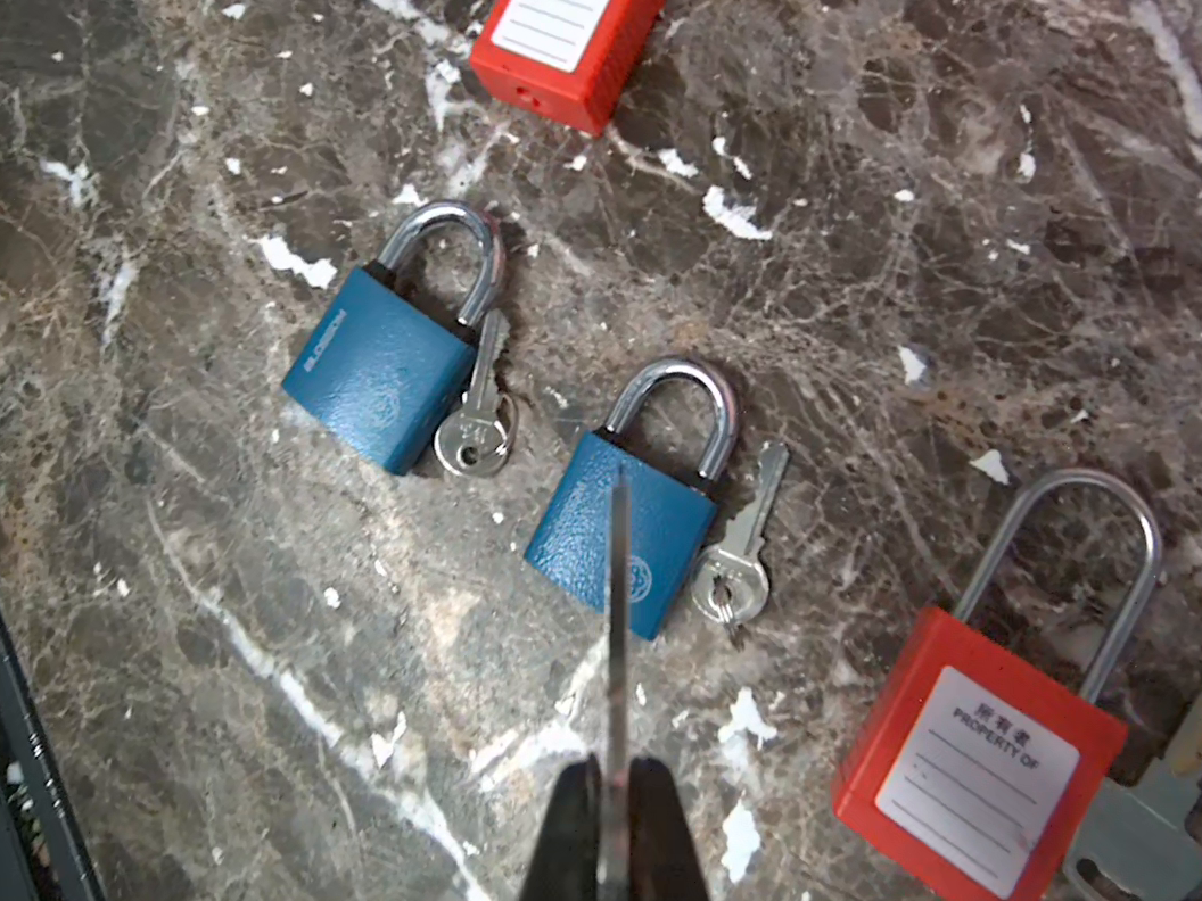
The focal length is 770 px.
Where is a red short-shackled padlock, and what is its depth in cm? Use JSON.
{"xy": [973, 770], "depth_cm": 15.1}
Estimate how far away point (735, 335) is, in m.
0.200
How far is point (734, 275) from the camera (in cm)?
20.3
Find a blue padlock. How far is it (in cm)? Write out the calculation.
Position in the image: (381, 366)
Edge pixels: (344, 284), (471, 366)
Apparent span = sqrt((471 - 344)**2 + (366 - 284)**2) = 151 px
Physical span ~ 4.3 cm
Distance = focal length * physical span / apparent span = 770 * 4.3 / 151 = 21.9 cm
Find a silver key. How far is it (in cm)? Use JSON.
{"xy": [472, 443], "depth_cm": 20.9}
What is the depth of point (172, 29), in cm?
27.2
